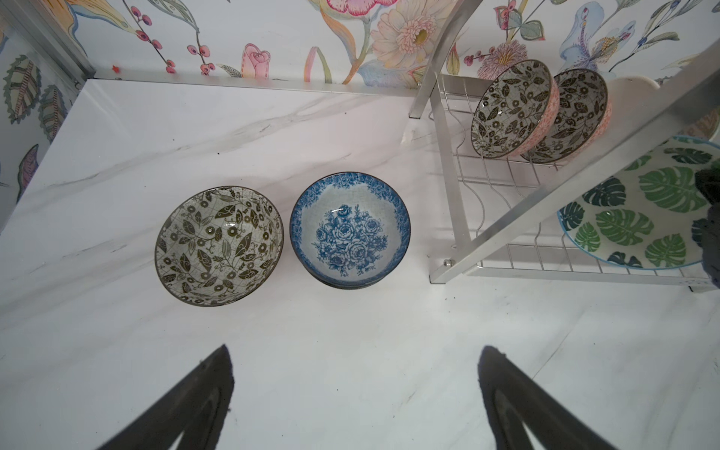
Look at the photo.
**Question:** How far left or right of the fingertips is the blue-and-white bowl located at <349, 229>?
**Answer:** left 0.3 in

**Question:** How far from the camera would you say the blue-and-white bowl located at <349, 229> is?
a) 5.6 in
b) 11.6 in
**Answer:** b) 11.6 in

